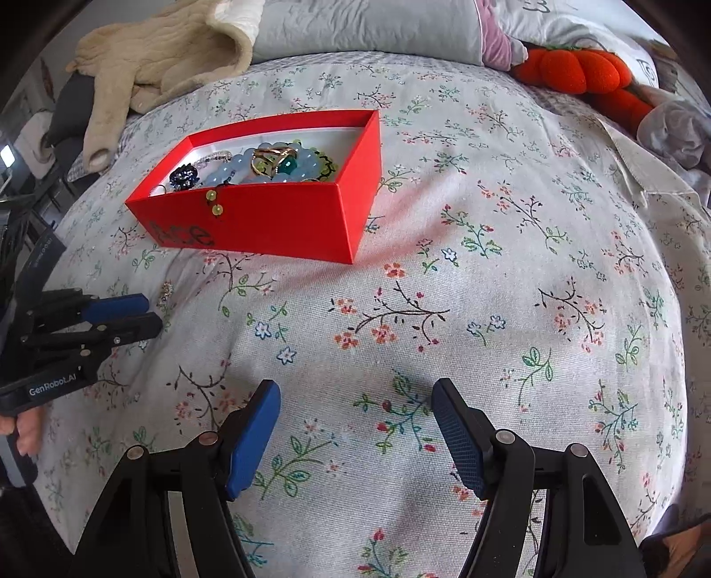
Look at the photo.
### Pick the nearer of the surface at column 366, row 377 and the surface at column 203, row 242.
Checking the surface at column 366, row 377 against the surface at column 203, row 242, the one with less depth is the surface at column 366, row 377.

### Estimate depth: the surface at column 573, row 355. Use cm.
The surface at column 573, row 355 has a depth from the camera of 11.6 centimeters.

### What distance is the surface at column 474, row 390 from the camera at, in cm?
In this image, the depth of the surface at column 474, row 390 is roughly 11.7 centimeters.

